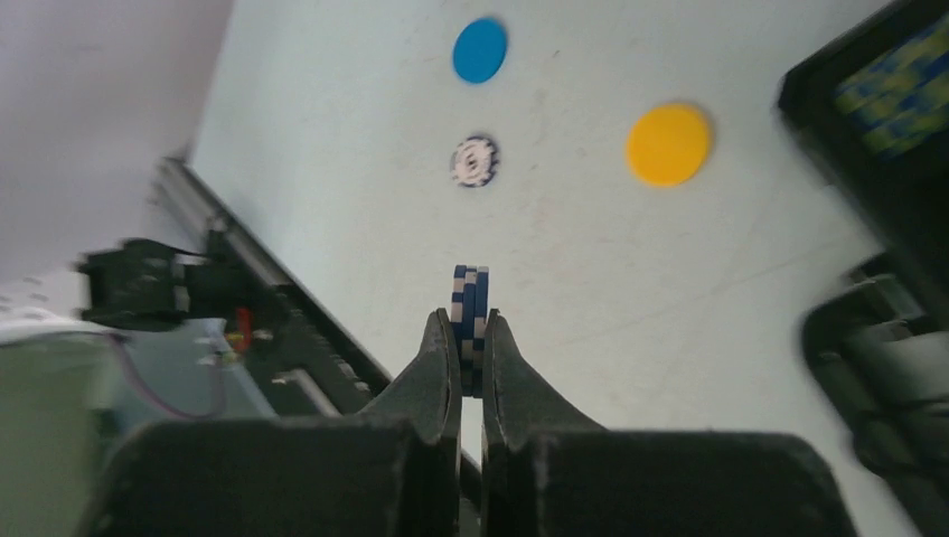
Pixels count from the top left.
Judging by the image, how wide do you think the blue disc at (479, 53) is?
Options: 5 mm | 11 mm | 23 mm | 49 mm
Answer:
49 mm
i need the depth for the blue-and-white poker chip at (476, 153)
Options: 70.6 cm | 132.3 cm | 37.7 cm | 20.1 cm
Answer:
37.7 cm
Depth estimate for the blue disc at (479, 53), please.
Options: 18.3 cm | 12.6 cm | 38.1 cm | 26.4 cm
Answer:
38.1 cm
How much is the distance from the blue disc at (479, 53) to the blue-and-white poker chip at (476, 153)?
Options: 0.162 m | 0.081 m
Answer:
0.081 m
